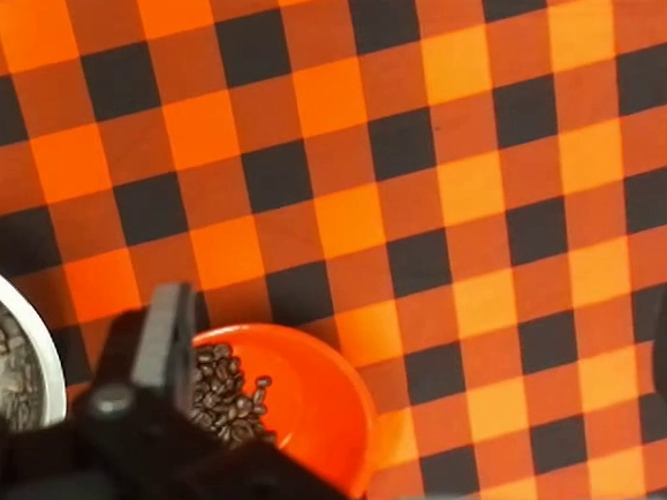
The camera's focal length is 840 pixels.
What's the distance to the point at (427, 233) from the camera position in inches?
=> About 21.8 inches.
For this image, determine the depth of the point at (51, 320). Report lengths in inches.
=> About 20.6 inches.
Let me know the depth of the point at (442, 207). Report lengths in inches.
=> About 21.7 inches.
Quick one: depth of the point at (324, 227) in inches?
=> About 21.2 inches.
